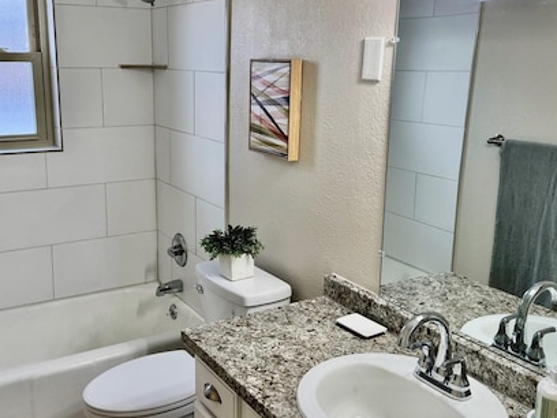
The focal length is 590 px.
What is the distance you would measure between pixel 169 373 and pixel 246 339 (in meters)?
0.73

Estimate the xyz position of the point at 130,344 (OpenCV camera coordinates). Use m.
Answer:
(-0.66, 0.61, 2.63)

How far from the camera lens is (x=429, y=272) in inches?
66.3

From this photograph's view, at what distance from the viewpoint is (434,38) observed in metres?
1.57

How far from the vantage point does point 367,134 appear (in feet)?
5.89

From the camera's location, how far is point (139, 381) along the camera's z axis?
220 centimetres

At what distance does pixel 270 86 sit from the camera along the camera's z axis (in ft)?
6.92

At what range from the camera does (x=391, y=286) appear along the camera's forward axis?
1803mm

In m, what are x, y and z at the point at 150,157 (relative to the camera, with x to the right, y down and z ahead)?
(-0.71, -0.28, 3.24)

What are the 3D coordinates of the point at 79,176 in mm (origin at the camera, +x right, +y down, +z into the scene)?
(-1048, -169, 3048)

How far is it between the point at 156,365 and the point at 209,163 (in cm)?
90

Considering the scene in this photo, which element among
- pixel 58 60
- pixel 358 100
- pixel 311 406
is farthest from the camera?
pixel 58 60

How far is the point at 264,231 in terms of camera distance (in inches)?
92.4

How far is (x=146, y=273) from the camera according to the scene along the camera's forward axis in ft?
11.2

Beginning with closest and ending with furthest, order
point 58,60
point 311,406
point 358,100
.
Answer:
point 311,406, point 358,100, point 58,60

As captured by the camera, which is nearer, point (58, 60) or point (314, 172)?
point (314, 172)

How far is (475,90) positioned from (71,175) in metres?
2.19

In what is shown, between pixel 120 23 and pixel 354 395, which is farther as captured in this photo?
pixel 120 23

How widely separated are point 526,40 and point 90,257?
2.50m

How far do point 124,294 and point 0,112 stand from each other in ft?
3.87

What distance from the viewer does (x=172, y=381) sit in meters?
2.20

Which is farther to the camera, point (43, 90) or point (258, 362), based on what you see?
point (43, 90)

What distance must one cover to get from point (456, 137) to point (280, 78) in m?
0.71
